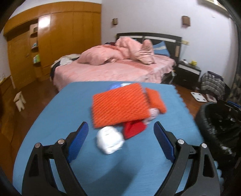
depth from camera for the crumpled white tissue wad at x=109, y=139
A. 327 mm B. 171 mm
B
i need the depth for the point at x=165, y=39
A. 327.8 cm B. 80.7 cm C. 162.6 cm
C
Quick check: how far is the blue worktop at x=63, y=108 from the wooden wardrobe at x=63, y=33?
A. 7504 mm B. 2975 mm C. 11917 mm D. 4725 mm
B
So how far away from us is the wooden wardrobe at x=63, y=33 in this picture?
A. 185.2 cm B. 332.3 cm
A
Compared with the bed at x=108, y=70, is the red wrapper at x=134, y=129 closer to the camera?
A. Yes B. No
A
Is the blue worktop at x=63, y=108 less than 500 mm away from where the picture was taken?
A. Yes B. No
A
